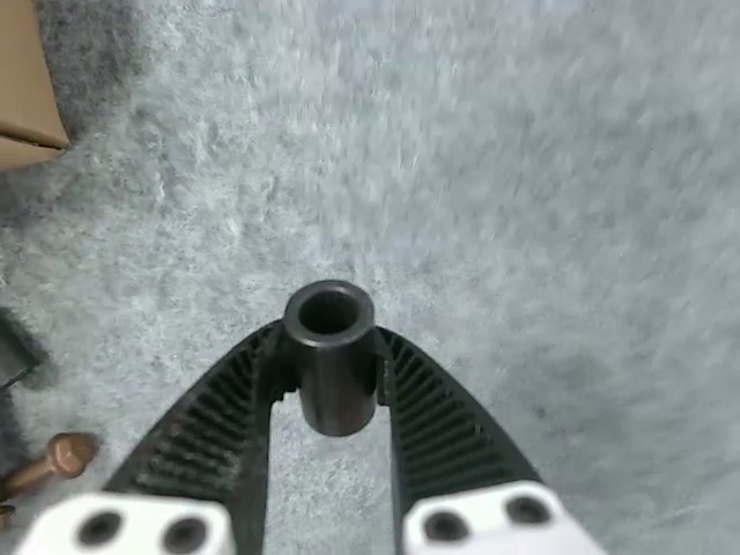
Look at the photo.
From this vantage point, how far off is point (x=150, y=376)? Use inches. 9.0 in
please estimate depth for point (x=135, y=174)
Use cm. 22.2 cm
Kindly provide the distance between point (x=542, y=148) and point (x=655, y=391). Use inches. 4.9 in
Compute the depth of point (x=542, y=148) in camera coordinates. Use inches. 9.2 in
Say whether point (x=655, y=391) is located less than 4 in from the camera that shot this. no
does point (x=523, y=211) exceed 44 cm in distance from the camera no
